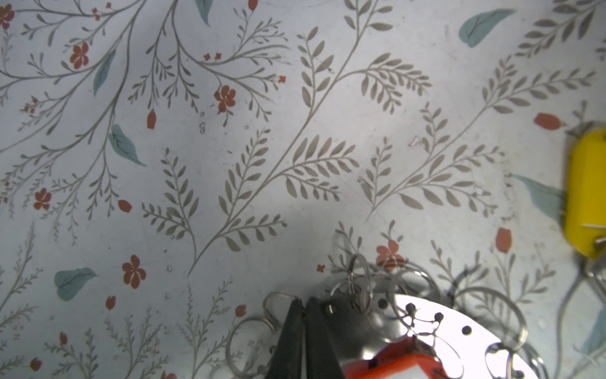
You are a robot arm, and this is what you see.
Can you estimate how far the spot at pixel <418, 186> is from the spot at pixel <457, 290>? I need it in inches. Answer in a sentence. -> In the real scene, the spot at pixel <457, 290> and the spot at pixel <418, 186> are separated by 1.8 in, point to point.
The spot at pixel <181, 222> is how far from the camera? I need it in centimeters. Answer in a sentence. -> From the viewpoint of this photo, the spot at pixel <181, 222> is 12.0 cm away.
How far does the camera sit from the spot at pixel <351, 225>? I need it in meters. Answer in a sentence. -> The estimated depth of the spot at pixel <351, 225> from the camera is 0.103 m.
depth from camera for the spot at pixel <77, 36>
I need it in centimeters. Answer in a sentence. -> From where the picture was taken, the spot at pixel <77, 36> is about 13.6 cm away.
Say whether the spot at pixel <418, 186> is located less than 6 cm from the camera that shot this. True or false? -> false
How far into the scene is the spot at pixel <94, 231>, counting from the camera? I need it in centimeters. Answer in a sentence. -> Seen from the camera, the spot at pixel <94, 231> lies at a depth of 13.0 cm.
